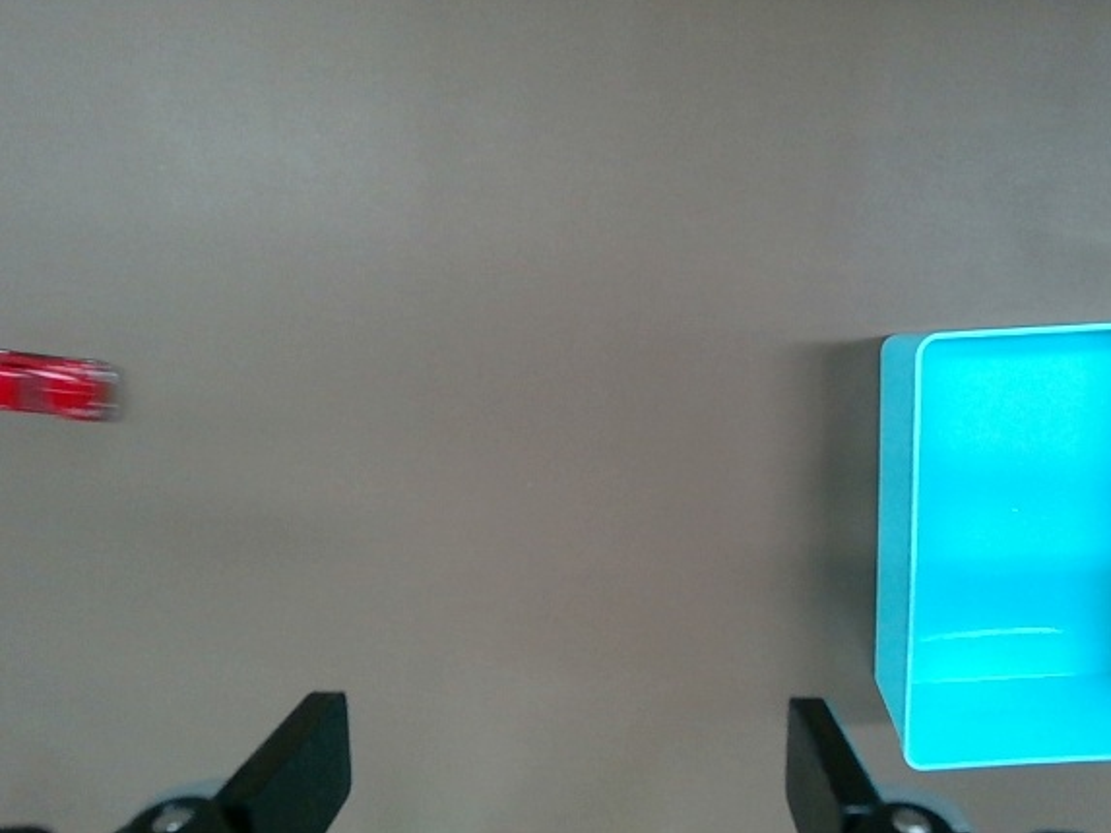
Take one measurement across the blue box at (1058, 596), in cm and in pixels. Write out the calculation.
Real size: about 32.5 cm
Endpoints: (1058, 328), (1058, 760)
Apparent size = 760 - 328 = 432 px
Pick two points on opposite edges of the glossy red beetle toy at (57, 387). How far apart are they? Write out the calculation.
Real size: about 4.7 cm
Endpoints: (55, 415), (61, 357)
Apparent size = sqrt((61 - 55)^2 + (415 - 357)^2) = 58 px
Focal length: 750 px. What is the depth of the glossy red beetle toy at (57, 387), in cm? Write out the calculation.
Depth = focal length * real size / apparent size = 750 * 4.7 / 58 = 60.8 cm
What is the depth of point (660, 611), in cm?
63.2
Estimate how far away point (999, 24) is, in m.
0.527
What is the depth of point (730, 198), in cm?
55.6
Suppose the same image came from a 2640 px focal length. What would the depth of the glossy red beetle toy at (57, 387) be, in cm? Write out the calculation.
Depth = focal length * real size / apparent size = 2640 * 4.7 / 58 = 213.9 cm
